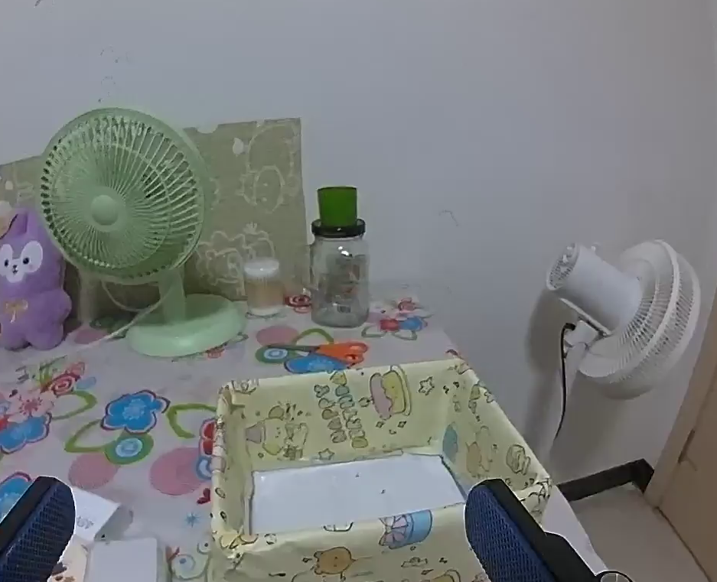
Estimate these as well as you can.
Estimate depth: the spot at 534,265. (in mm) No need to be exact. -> Looks like 864 millimetres.
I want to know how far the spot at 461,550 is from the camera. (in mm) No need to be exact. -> Depth: 237 millimetres.
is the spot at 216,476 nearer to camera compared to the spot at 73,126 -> yes
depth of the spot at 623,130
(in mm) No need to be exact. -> Approximately 810 millimetres.
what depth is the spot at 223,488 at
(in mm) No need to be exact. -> Approximately 241 millimetres.
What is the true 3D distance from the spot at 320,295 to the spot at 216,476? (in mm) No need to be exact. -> It's about 408 millimetres.
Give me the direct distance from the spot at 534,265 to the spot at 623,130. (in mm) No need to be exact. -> Around 351 millimetres.
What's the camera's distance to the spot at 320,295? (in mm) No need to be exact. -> 640 millimetres from the camera.
